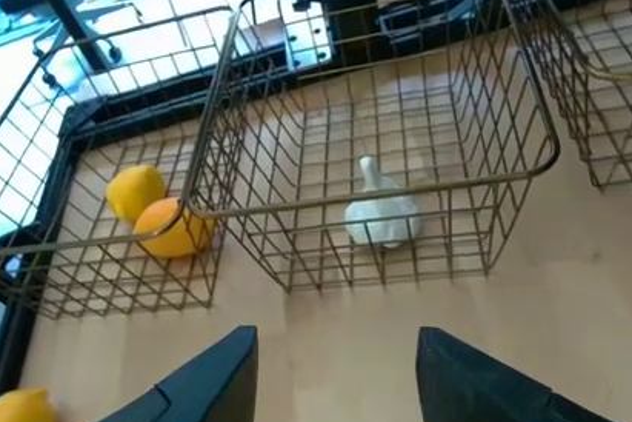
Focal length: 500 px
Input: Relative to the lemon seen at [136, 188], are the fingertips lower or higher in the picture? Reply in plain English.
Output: In the picture, the fingertips appear lower than the lemon seen at [136, 188].
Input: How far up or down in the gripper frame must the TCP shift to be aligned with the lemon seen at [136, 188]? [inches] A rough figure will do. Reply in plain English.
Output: The TCP, moving up or down in the gripper's frame to center on the lemon seen at [136, 188], needs to go 2in down.
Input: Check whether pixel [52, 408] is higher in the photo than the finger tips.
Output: No.
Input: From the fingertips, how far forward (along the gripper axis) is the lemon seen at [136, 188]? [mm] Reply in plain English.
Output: The forward distance from the fingertips along the gripper's pointing direction to the lemon seen at [136, 188] is 374mm.
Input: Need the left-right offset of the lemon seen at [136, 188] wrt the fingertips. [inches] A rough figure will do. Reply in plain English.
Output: Compared with the fingertips, the lemon seen at [136, 188] sits off to the side by 7in to the left.
